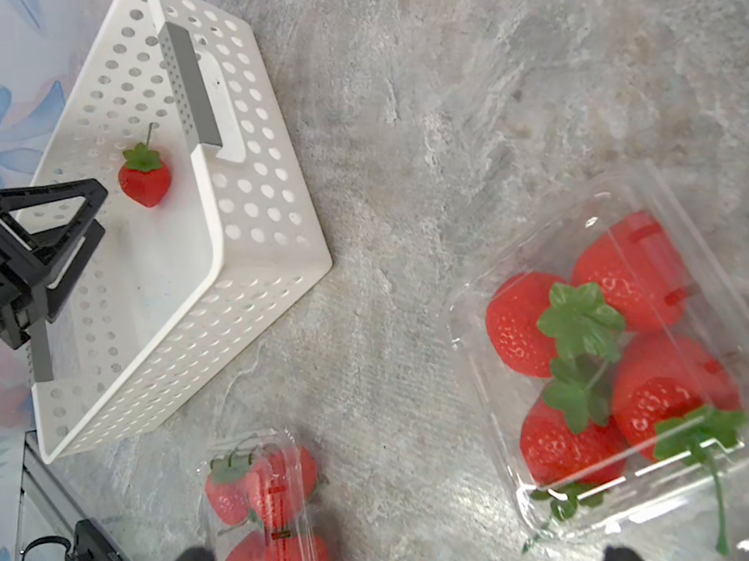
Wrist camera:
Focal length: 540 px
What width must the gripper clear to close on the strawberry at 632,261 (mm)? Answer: 36 mm
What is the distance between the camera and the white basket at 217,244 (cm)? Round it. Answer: 26 cm
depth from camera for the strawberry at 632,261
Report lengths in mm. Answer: 181 mm
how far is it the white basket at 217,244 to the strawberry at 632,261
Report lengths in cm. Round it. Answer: 19 cm
